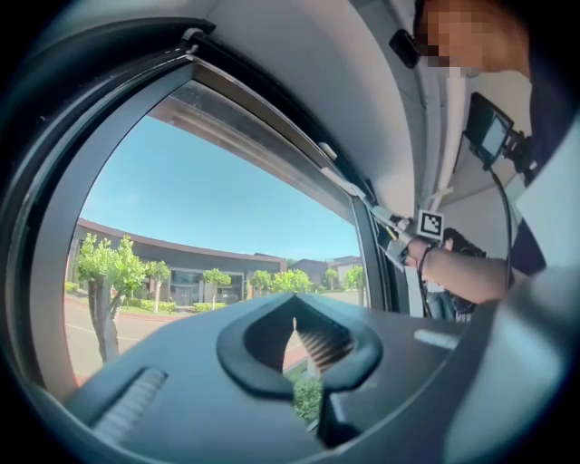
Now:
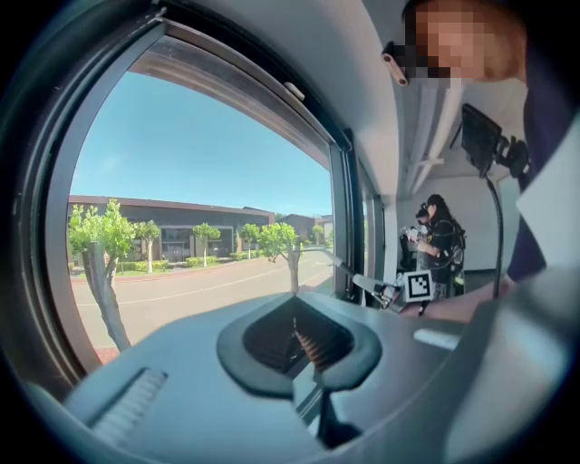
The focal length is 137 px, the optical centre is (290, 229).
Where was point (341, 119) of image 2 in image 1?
[360, 170]
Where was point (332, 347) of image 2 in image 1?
on the gripper
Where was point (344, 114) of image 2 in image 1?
[363, 165]
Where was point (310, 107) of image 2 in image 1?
[339, 163]
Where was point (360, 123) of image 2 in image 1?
[377, 171]
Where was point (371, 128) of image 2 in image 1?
[387, 174]
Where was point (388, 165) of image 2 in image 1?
[403, 205]
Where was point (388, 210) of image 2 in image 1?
hidden
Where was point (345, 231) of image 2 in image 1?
[379, 285]
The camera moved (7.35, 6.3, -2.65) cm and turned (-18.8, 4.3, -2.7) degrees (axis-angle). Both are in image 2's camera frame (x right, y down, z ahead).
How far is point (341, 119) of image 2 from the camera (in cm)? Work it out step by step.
Same point in image 1: (360, 170)
Lens distortion: too large to triangulate
Depth by eye ≈ 51.1 cm
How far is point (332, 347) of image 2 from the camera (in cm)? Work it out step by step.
Same point in image 1: it moves with the camera, so can't triangulate
Depth by eye ≈ 6.7 cm
